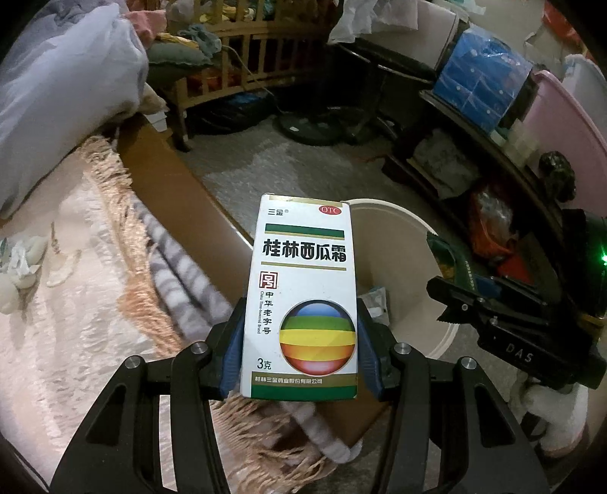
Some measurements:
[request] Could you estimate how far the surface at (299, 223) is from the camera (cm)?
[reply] Somewhere near 11.8 cm.
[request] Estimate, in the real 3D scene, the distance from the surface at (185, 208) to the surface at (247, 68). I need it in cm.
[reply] They're about 92.7 cm apart.
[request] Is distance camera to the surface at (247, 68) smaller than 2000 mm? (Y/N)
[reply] Y
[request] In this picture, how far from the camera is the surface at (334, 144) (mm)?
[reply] About 1045 mm from the camera.
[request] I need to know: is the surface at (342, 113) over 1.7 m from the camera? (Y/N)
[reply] N
